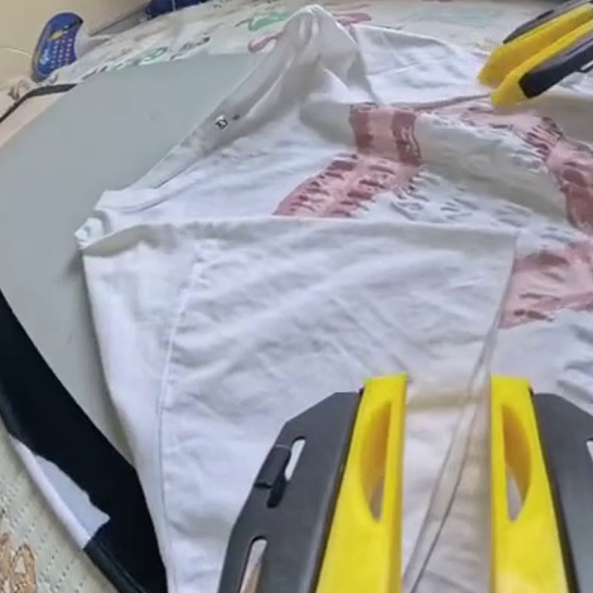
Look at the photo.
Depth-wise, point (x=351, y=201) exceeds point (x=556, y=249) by 95mm.
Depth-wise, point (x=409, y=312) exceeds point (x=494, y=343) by 36mm.
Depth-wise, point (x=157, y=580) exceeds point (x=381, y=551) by 111mm.
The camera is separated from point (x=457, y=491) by 147mm.
